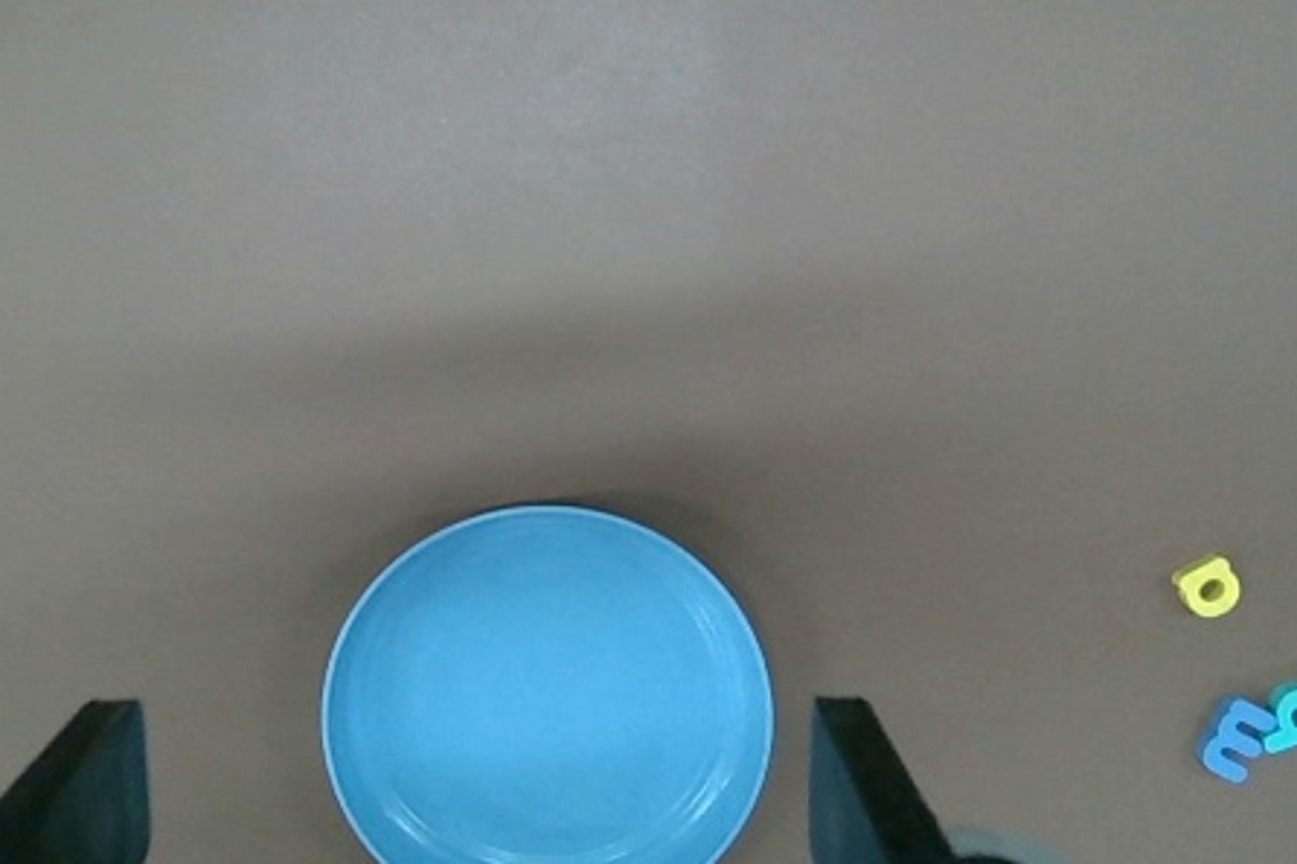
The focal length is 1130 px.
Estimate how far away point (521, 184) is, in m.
0.498
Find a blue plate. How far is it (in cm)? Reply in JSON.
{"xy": [548, 685], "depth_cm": 51.6}
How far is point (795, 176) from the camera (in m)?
0.497
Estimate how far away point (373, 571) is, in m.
0.516
